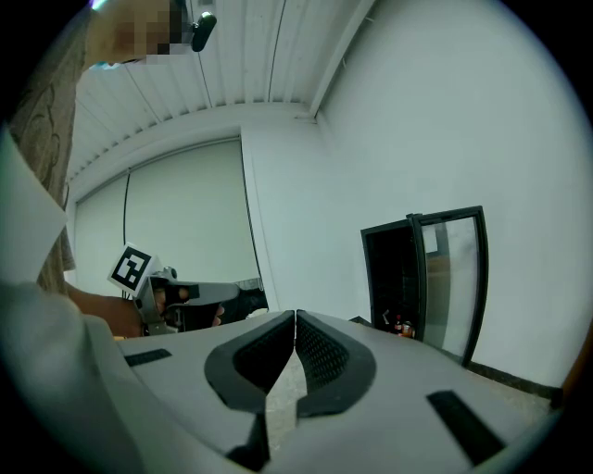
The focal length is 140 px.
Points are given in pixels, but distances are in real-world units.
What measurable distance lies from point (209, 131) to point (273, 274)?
5.848ft

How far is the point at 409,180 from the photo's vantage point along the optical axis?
0.780 metres

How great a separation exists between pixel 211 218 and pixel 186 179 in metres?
0.597

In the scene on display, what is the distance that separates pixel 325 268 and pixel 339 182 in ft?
3.199

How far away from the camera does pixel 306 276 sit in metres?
1.332

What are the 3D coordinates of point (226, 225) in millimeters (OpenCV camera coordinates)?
(-720, -132, 1341)

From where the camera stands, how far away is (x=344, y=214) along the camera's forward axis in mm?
1491

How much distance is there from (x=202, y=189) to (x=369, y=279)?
1.761 m

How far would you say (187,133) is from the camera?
1.146 metres

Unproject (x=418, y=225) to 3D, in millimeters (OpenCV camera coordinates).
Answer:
(463, -50, 438)

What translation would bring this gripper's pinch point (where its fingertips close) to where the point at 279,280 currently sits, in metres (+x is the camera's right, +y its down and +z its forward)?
(-0.159, 0.345, 1.164)

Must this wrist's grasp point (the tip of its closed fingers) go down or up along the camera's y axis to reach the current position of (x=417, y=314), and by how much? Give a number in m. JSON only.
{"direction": "down", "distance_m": 0.287}

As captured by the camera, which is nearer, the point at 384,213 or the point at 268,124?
the point at 384,213

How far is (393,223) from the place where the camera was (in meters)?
0.591

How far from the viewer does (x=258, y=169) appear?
133.8 centimetres

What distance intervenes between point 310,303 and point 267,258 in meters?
0.615

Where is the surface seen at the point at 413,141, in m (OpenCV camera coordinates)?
(0.762, -0.637, 0.649)

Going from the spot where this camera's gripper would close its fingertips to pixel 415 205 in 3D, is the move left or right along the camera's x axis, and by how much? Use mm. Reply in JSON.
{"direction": "right", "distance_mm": 812}

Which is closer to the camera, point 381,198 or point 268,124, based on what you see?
point 381,198

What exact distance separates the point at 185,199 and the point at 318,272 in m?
1.624

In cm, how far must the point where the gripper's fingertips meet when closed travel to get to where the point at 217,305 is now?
16.6

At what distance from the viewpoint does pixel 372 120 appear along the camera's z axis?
2.951 feet

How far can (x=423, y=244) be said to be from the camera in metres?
0.443

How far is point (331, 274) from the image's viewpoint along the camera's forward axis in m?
1.392
